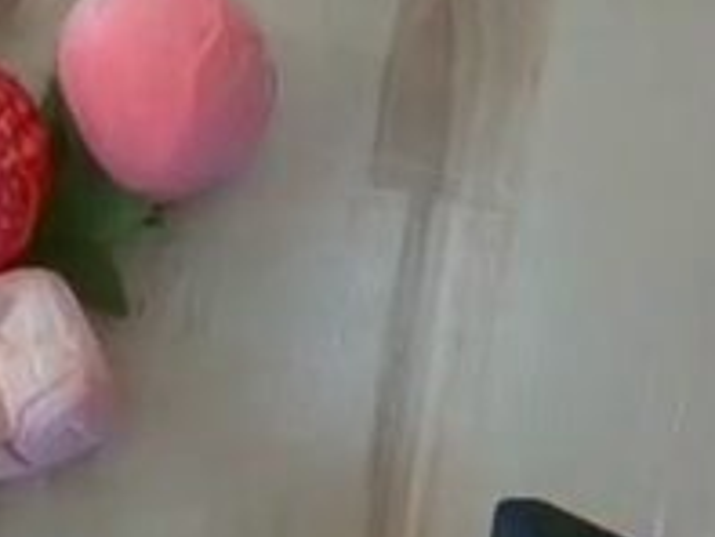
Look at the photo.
measured depth of pixel (x=578, y=324): 18.7 cm
pixel (x=578, y=324) to pixel (x=553, y=175) straight line: 2.3 cm
dist pixel (x=571, y=48) to pixel (x=288, y=531): 8.5 cm
camera range to pixel (x=499, y=59): 18.9 cm
pixel (x=288, y=531) depth from viewpoint: 17.5 cm
